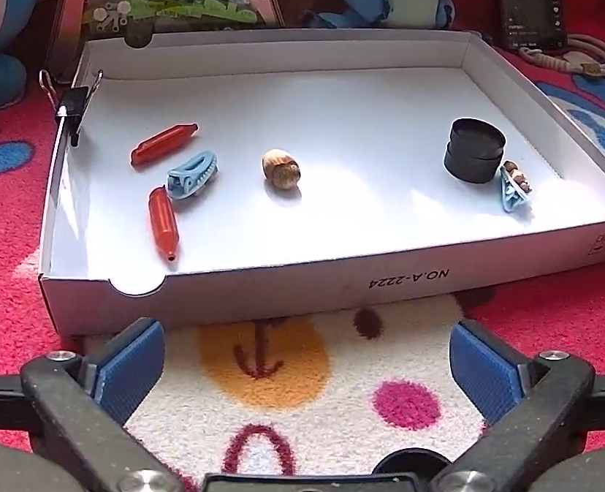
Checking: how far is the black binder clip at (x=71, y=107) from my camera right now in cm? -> Its depth is about 26.8cm.
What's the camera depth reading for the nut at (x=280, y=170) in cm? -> About 27.8cm.
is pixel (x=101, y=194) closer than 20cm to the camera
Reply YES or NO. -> NO
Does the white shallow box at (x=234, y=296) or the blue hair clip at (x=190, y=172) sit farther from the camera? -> I'd go with the blue hair clip.
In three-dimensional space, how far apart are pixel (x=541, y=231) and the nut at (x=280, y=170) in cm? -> ~13.2cm
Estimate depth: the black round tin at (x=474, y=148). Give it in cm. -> It's about 29.9cm away.
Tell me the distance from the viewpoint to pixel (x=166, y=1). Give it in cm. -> Looks like 34.9cm.
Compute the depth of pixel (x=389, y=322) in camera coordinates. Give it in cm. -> Somewhere near 23.3cm.
